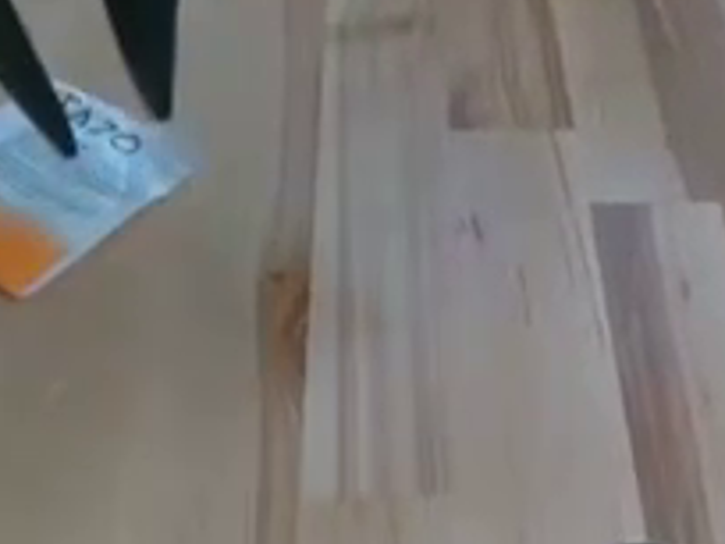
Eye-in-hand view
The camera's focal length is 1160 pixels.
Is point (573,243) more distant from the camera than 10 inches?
Yes

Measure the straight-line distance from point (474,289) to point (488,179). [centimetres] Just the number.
5.2

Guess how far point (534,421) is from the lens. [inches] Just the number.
12.1

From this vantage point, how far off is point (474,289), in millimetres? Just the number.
344

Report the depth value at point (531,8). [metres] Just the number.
0.453

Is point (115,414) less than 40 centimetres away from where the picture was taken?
Yes

